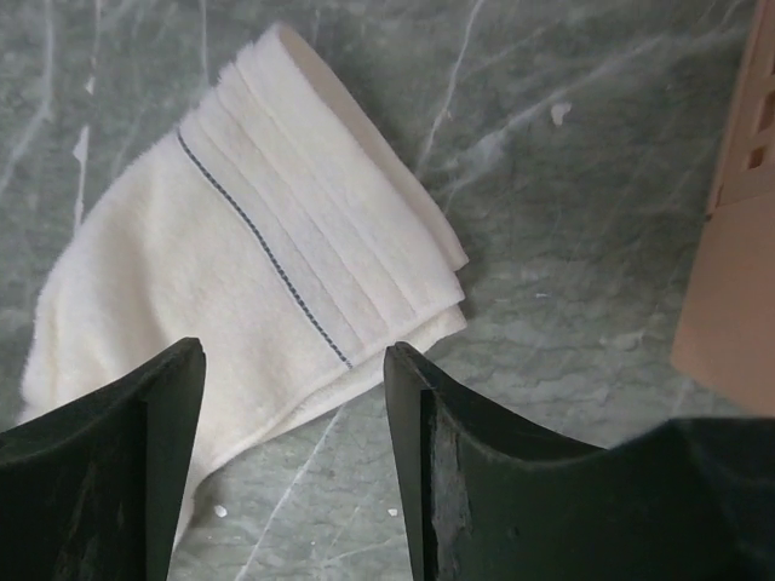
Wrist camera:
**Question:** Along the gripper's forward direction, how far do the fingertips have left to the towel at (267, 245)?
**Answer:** 4.3 inches

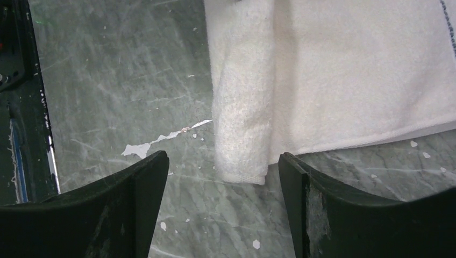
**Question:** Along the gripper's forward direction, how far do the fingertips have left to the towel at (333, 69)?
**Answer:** 2.4 inches

